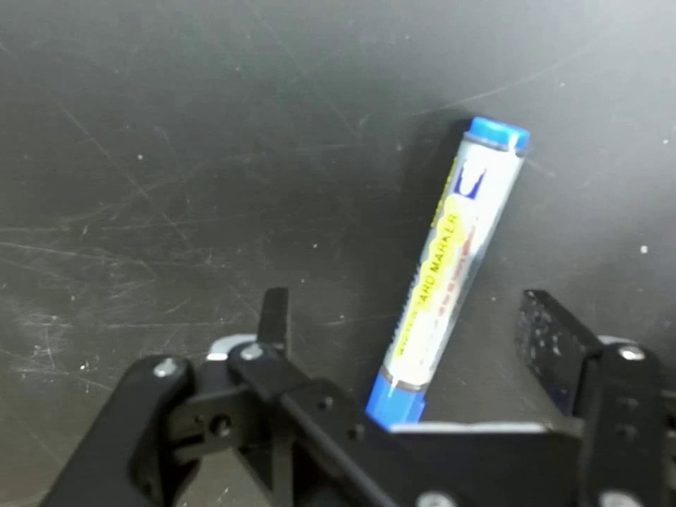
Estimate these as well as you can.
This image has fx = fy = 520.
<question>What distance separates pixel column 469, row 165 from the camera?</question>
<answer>roughly 6.1 inches</answer>
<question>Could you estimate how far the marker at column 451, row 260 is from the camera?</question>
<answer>roughly 6.4 inches</answer>
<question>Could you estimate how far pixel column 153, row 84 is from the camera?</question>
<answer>roughly 6.3 inches</answer>
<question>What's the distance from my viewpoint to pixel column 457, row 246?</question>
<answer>roughly 6.3 inches</answer>
